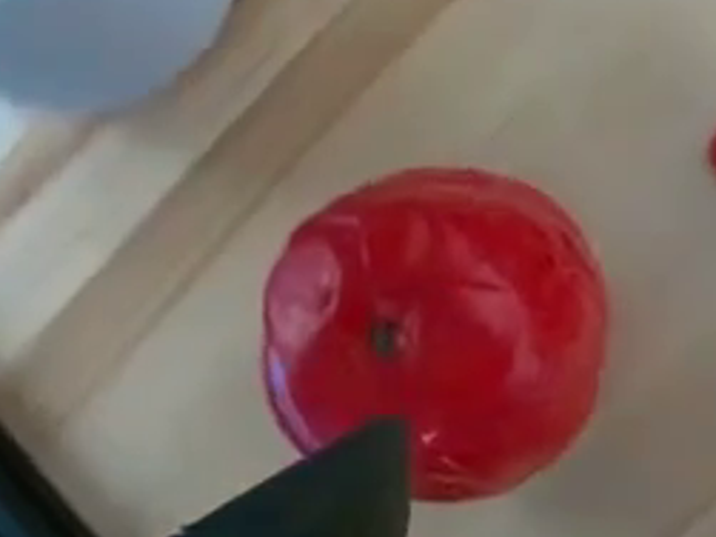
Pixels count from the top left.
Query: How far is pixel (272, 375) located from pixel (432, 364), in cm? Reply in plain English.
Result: Close to 3.5 centimetres.
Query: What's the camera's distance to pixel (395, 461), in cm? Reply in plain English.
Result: Approximately 10.1 centimetres.
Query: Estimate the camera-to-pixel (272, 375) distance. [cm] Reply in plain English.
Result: 19.8 centimetres, roughly.
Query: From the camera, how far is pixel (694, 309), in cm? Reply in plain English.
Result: Estimated at 22.8 centimetres.
